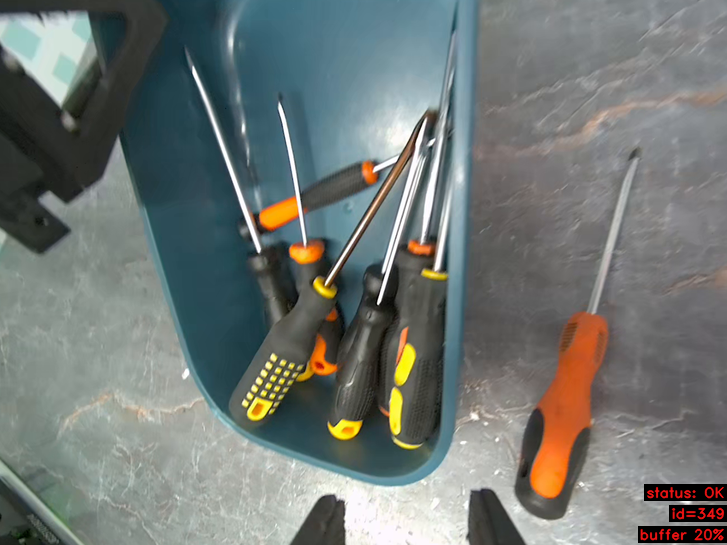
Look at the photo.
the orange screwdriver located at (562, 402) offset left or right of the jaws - 3.1 in to the right.
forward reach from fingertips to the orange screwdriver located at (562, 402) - 3.5 in.
